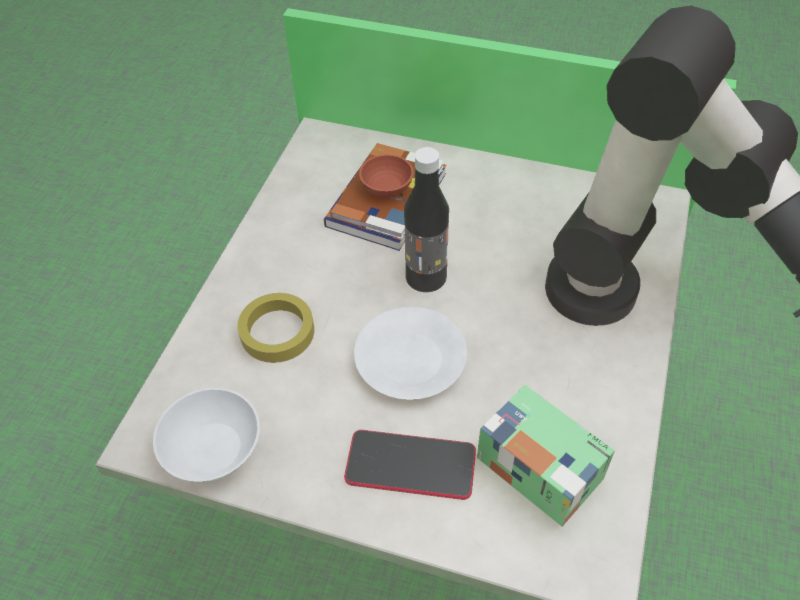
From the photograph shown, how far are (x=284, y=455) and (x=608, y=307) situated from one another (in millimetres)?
470

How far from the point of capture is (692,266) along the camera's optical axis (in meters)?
1.969

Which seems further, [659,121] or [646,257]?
[646,257]

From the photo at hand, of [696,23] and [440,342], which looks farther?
[440,342]

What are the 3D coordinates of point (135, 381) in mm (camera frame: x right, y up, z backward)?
(-585, -180, -1795)

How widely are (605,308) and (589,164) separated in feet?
1.020

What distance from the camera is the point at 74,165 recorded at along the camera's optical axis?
224.5 centimetres

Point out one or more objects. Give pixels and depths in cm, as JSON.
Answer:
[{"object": "bowl", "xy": [386, 175], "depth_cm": 126.3}, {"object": "plate", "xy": [410, 353], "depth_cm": 109.1}]

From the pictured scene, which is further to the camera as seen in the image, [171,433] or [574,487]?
[171,433]

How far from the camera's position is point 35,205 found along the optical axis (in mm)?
2150

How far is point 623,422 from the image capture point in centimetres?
102.3

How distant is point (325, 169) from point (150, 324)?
777 millimetres

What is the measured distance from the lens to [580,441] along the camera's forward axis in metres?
0.926

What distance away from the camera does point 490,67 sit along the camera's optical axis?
1.220 m

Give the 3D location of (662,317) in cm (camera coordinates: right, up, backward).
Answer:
(36.4, -2.4, -112.5)

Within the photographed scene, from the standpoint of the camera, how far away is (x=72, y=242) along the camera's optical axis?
2063 millimetres

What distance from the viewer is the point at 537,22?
2.631 m

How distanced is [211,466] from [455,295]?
409 millimetres
